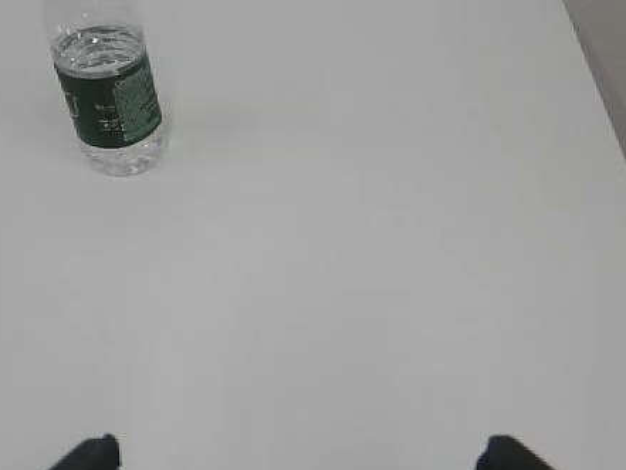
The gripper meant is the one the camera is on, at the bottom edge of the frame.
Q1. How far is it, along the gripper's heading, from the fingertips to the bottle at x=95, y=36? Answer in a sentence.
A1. Ignoring sideways offset, the bottle at x=95, y=36 is ahead of the fingertips along the gripper's axis by 14.4 inches.

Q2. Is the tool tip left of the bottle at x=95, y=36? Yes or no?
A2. no

